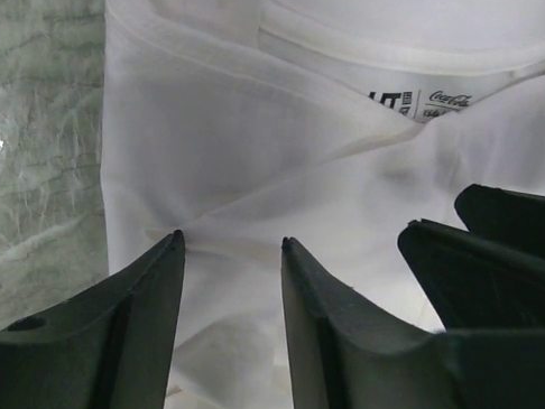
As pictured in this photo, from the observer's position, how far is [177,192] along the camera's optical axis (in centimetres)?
14.7

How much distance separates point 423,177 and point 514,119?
5.0 centimetres

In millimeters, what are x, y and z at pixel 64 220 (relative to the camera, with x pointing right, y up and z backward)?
(-70, -5, -144)

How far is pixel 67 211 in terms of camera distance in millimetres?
143

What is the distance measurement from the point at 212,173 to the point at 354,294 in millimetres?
71

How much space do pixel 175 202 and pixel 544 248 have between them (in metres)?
0.123

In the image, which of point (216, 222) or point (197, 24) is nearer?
point (197, 24)

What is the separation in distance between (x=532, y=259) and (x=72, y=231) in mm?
139

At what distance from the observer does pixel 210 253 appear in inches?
6.38

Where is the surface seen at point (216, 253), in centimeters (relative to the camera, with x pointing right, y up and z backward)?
(-2.1, -1.8, -16.3)

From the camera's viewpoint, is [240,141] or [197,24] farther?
[240,141]

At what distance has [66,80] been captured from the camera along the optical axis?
0.123 meters

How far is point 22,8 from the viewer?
0.110 meters

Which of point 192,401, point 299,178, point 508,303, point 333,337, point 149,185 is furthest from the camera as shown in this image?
point 192,401

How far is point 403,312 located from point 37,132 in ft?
0.611

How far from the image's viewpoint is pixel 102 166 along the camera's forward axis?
136 mm

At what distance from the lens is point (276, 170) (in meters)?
0.158

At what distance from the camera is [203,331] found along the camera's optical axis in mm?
177

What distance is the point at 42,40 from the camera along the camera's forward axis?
0.380 ft

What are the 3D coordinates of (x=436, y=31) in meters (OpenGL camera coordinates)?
(0.061, 0.064, -0.163)

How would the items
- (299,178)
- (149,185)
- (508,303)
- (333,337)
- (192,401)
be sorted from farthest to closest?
(192,401) > (299,178) > (149,185) > (508,303) > (333,337)
